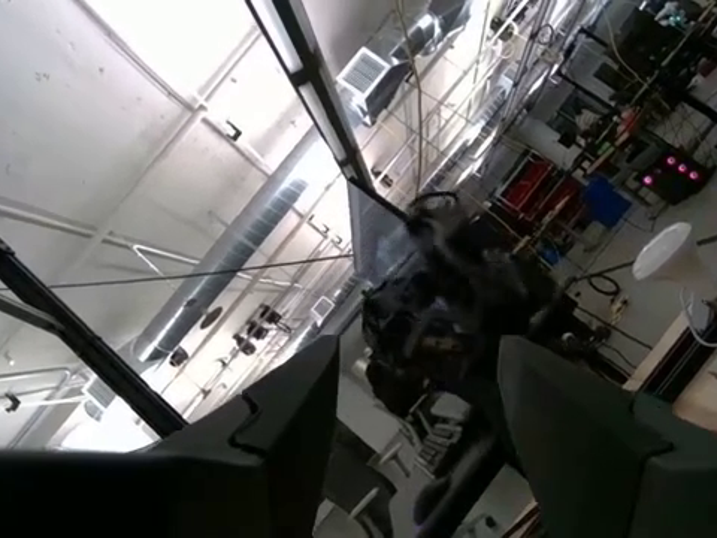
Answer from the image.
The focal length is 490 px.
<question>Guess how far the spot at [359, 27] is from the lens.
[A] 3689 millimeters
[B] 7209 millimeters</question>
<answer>[A]</answer>
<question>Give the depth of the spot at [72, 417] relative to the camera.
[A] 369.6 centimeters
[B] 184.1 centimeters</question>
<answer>[A]</answer>
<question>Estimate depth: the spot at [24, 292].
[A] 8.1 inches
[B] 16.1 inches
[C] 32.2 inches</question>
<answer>[C]</answer>
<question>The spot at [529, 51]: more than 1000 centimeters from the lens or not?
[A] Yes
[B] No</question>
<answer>[B]</answer>
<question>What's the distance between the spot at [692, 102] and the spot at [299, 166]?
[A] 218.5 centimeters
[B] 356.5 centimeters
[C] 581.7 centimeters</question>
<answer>[B]</answer>
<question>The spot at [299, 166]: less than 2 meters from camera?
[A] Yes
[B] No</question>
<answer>[B]</answer>
